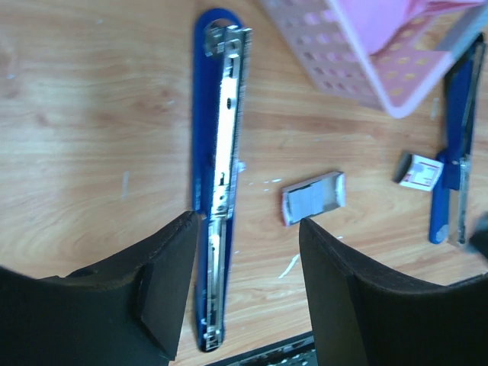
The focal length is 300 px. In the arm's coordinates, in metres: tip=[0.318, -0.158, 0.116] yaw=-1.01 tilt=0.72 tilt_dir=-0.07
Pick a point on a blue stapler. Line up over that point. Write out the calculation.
Blue stapler: pixel (450, 194)
Going straight down, the gripper lands at: (190, 172)
Gap right in the image: about 0.351 m
Gap up in the image: about -0.063 m
Image right, in the arm's axes = (cos(yaw), sin(yaw)) = (cos(-1.01), sin(-1.01)) = (0.532, -0.847)
Image up, in the arm's axes = (-sin(yaw), cos(yaw)) = (0.847, 0.532)
Move = gap right * image right + gap up * image up = 0.351 * (0.532, -0.847) + (-0.063) * (0.847, 0.532) = (0.133, -0.331) m
New position = tip + move = (0.318, -0.158) + (0.133, -0.331) = (0.451, -0.489) m
Length of the move = sqrt(0.133^2 + (-0.331)^2) = 0.357 m
Lined up to begin with (within 0.02 m)? 0.357 >= 0.02, so no
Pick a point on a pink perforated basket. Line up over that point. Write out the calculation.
Pink perforated basket: pixel (390, 81)
Going straight down, the gripper lands at: (190, 172)
Gap right in the image: about 0.136 m
Gap up in the image: about 0.072 m
Image right, in the arm's axes = (cos(yaw), sin(yaw)) = (cos(-1.01), sin(-1.01)) = (0.532, -0.847)
Image up, in the arm's axes = (-sin(yaw), cos(yaw)) = (0.847, 0.532)
Move = gap right * image right + gap up * image up = 0.136 * (0.532, -0.847) + 0.072 * (0.847, 0.532) = (0.133, -0.077) m
New position = tip + move = (0.318, -0.158) + (0.133, -0.077) = (0.451, -0.235) m
Length of the move = sqrt(0.133^2 + (-0.077)^2) = 0.154 m
Lined up to begin with (within 0.02 m)? 0.154 >= 0.02, so no
